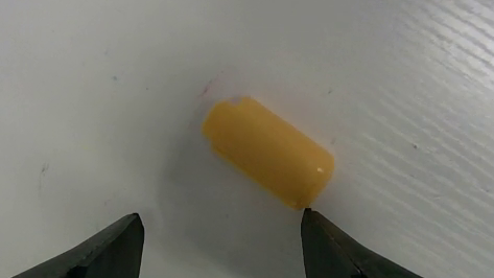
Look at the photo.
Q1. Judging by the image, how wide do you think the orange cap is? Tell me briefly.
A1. I'd estimate 2.3 centimeters.

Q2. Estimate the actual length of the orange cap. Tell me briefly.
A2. around 4.8 centimeters

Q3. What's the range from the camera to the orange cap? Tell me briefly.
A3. It's roughly 14.5 centimeters from the lens.

